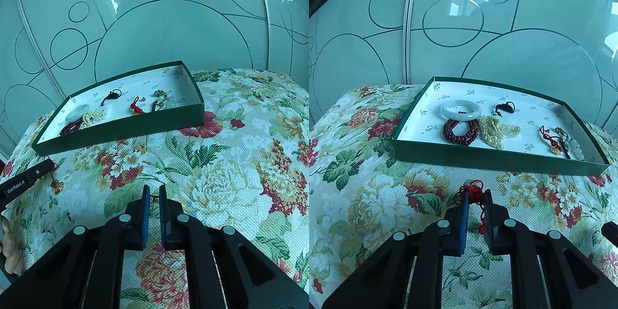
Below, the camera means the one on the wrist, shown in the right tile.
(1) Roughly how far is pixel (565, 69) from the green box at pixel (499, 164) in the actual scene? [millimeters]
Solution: 360 millimeters
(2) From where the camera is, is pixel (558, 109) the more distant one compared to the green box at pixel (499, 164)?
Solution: Yep
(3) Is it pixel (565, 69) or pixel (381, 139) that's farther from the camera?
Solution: Pixel (565, 69)
